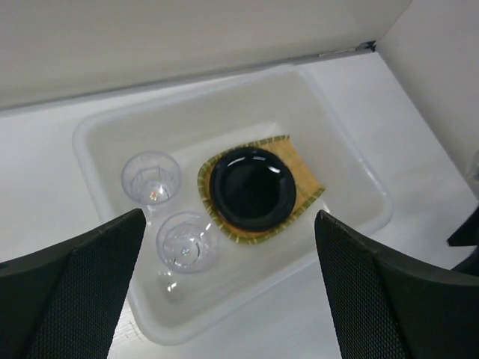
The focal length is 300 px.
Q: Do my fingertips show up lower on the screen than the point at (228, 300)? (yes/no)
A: No.
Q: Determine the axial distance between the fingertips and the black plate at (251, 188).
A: Close to 22.6 cm.
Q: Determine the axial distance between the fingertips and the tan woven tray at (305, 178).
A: Close to 26.5 cm.
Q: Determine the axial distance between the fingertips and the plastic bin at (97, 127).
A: Close to 21.8 cm.
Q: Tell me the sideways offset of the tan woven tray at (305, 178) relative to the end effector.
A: From here, 12.4 cm to the right.
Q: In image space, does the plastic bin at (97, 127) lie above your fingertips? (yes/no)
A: Yes.
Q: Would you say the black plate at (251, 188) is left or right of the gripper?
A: The black plate at (251, 188)? right.
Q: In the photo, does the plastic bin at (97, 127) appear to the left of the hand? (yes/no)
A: Yes
